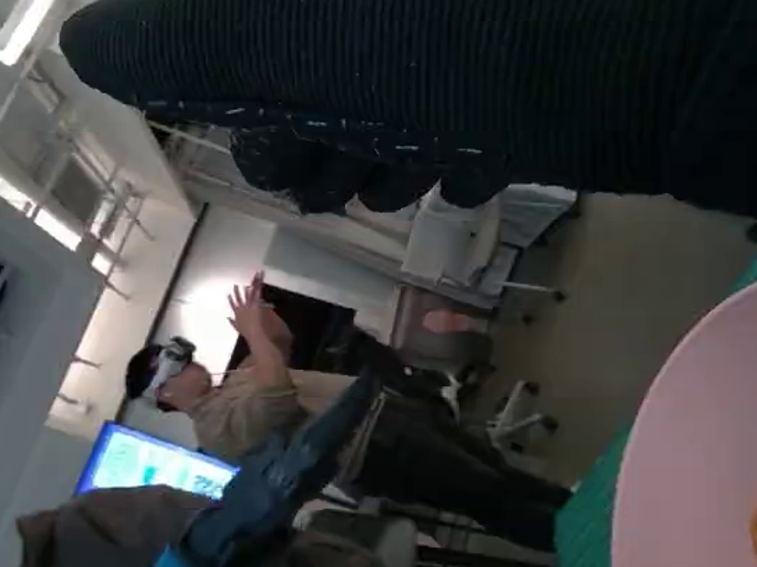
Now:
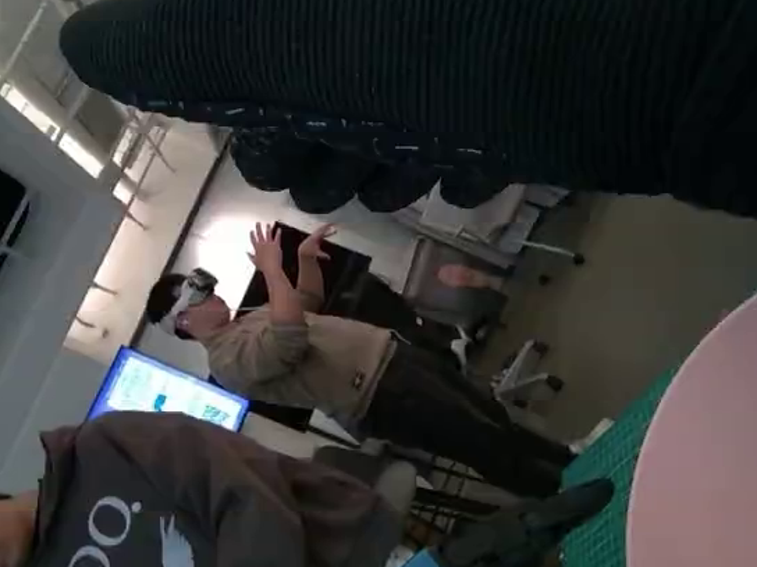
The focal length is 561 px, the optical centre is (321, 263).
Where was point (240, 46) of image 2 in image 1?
moved
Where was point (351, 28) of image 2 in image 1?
moved
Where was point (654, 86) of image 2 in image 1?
on the gripper
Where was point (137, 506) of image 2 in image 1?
out of view
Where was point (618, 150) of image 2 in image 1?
on the gripper
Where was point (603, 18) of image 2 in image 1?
on the gripper
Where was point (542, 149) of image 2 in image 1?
on the gripper
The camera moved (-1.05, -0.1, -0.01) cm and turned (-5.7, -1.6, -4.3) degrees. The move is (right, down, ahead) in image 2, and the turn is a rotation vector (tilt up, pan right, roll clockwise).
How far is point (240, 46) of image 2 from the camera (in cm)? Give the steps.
Match in image 1: it moved, so can't triangulate
Depth ~ 9.2 cm
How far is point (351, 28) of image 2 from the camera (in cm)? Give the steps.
Match in image 1: it moved, so can't triangulate
Depth ~ 8.5 cm
